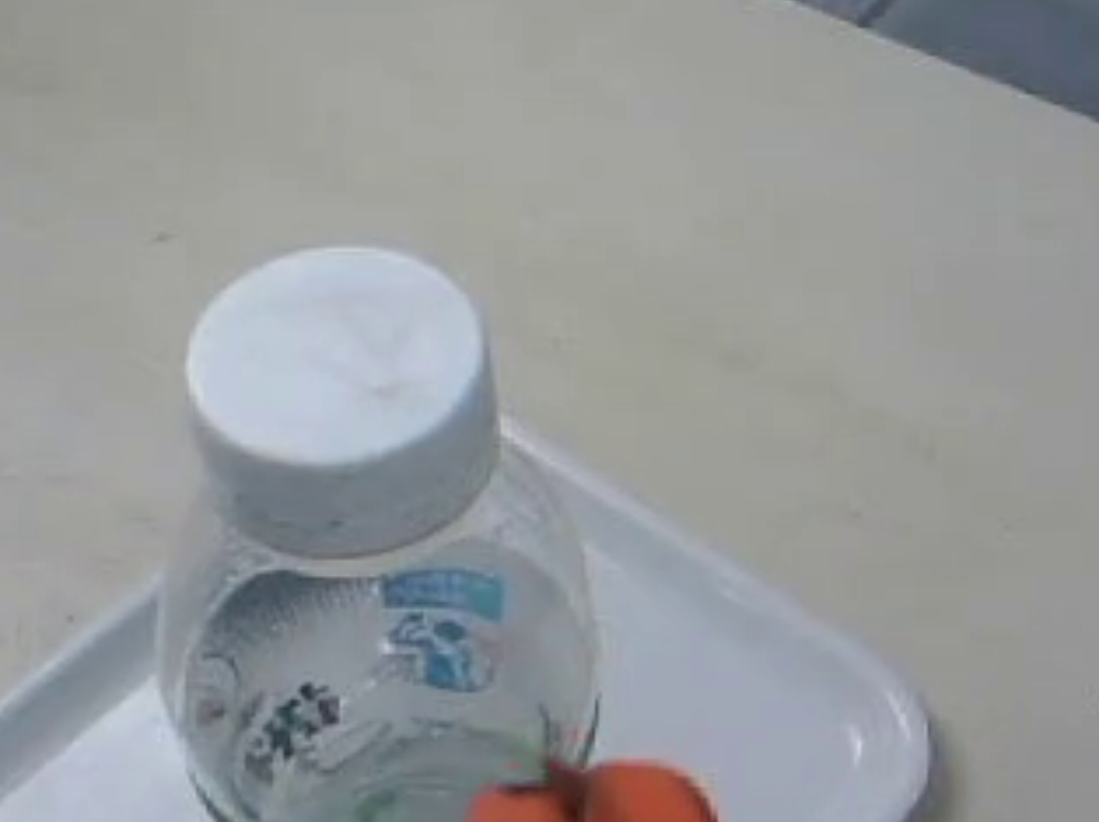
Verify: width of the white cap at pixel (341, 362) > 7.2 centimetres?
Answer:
no
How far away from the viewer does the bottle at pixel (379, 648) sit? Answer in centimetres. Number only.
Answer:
26.2
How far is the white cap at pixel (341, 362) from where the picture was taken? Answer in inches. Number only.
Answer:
8.8
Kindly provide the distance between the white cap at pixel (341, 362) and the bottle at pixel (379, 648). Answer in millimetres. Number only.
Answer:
56
